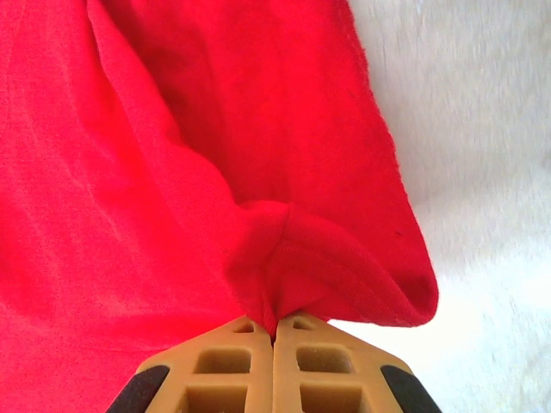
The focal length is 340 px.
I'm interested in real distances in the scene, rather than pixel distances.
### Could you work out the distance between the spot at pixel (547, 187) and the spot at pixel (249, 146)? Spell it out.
ten centimetres

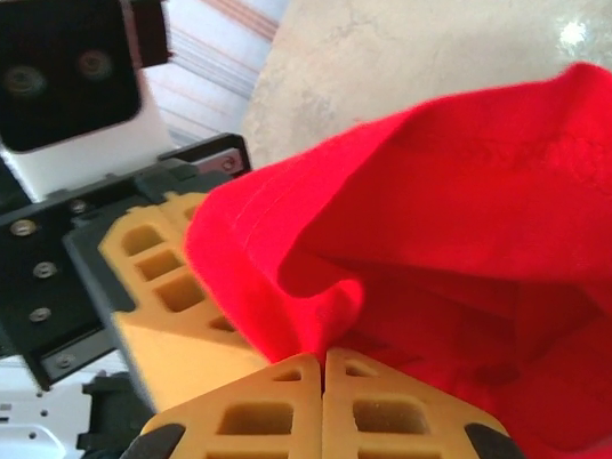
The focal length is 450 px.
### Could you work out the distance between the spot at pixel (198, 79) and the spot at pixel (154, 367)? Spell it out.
sixty-seven centimetres

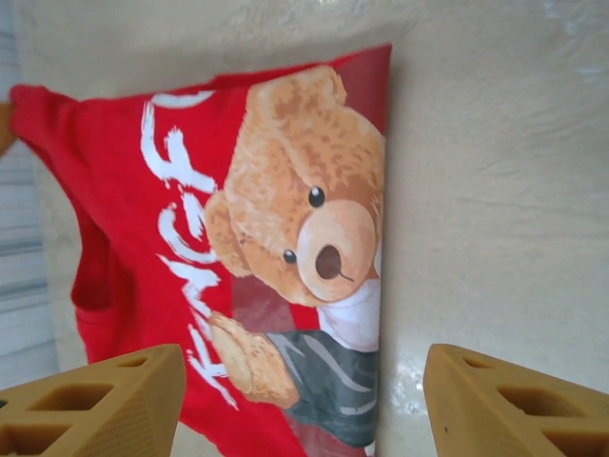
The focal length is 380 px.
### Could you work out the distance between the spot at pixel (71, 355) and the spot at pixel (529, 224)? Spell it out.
sixty-four centimetres

